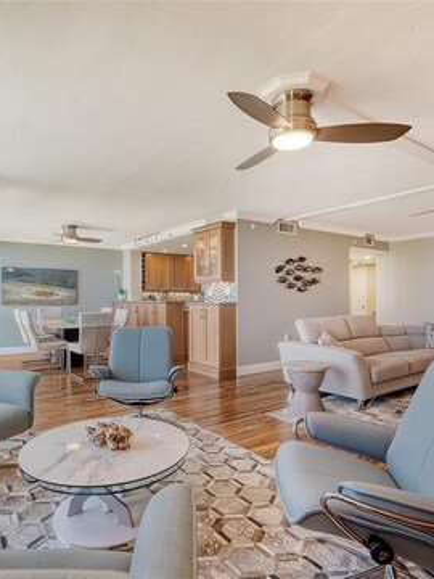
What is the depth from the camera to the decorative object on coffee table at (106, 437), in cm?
191.0
